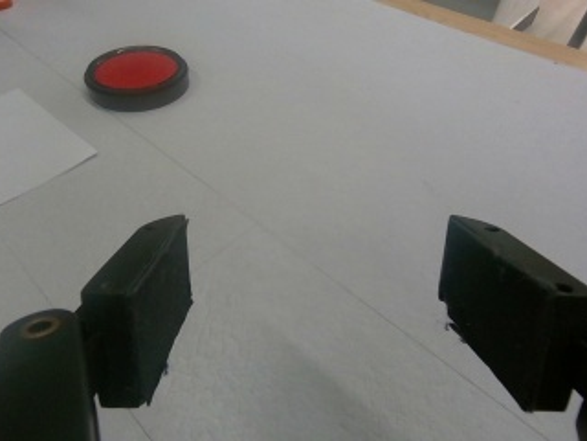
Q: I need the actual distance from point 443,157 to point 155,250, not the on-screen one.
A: about 20.3 centimetres
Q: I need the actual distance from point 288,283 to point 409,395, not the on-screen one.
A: about 6.3 centimetres
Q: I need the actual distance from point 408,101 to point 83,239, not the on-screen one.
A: about 22.1 centimetres
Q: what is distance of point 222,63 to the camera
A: about 30.5 centimetres
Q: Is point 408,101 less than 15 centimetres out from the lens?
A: nope
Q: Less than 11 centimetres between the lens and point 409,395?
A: nope
